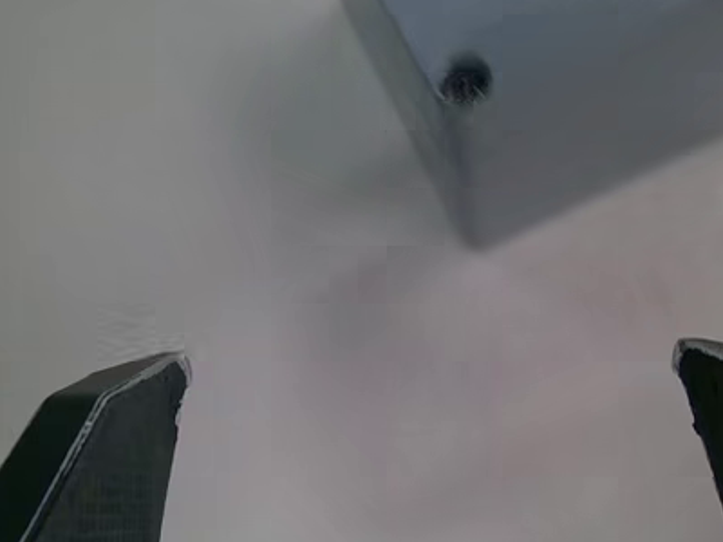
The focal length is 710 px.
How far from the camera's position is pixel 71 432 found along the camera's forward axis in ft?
0.23

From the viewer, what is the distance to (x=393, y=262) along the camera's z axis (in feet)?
0.60

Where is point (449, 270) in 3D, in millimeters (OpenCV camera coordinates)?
(22, 0, 177)

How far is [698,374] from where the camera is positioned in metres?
0.09

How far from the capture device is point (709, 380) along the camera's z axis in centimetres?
8.8

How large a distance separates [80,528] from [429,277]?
12.3 centimetres

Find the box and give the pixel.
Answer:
(606, 6)

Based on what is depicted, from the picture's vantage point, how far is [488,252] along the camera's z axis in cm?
17.5

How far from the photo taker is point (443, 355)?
17.1 cm

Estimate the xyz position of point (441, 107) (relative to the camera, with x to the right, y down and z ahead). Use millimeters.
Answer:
(13, -26, 116)

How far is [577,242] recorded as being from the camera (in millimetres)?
172

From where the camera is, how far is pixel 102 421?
72mm
